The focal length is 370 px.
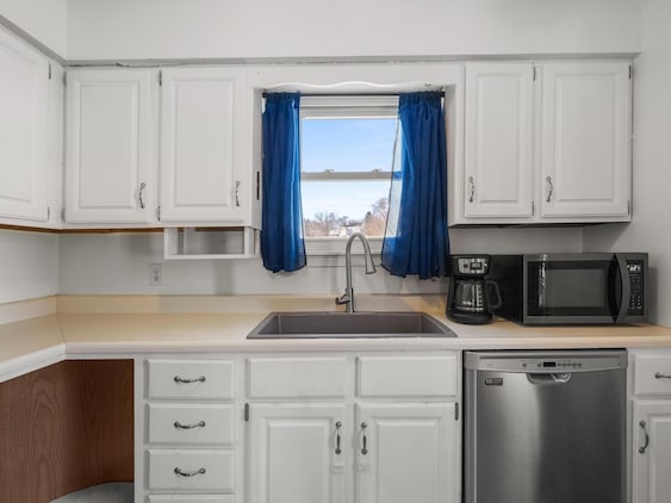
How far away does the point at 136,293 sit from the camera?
2.04 meters

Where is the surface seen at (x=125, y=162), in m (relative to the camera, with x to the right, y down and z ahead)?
(-0.98, -0.42, 1.73)

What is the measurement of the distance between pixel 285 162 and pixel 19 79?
1146 millimetres

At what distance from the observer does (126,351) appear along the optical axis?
1349 mm

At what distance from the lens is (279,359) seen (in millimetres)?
1384

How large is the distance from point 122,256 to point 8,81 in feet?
3.03

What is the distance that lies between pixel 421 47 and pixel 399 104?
30cm

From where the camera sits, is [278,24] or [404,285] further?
[404,285]

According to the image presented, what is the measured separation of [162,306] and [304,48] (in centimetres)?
151

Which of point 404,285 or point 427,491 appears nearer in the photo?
point 427,491

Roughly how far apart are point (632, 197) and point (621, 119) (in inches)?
14.4

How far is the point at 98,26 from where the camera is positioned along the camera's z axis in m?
1.73

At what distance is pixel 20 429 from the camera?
150 centimetres

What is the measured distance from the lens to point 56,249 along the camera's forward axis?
6.68ft

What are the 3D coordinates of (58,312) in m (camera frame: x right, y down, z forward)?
(-1.50, 0.33, 2.01)

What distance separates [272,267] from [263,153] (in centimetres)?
61

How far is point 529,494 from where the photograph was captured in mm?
1383

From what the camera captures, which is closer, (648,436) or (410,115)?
(648,436)

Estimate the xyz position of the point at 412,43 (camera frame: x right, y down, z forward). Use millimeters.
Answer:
(363, -972, 1734)

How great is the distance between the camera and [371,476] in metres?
1.39

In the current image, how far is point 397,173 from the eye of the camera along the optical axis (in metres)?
2.03
